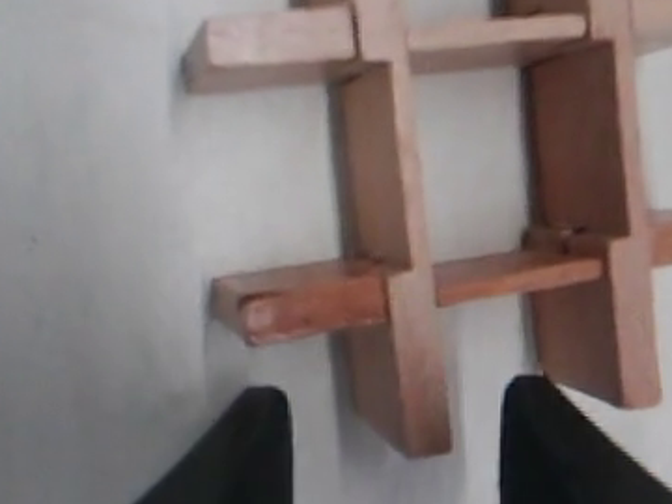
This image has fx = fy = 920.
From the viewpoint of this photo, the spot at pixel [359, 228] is 139 mm away.
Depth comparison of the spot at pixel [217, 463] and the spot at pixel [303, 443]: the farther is the spot at pixel [303, 443].
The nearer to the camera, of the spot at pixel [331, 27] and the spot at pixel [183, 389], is the spot at pixel [331, 27].
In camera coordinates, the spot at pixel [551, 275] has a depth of 127 mm.
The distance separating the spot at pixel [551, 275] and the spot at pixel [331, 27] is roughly 46 mm.
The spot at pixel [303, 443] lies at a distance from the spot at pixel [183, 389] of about 20 mm.
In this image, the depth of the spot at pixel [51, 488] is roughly 132 mm.
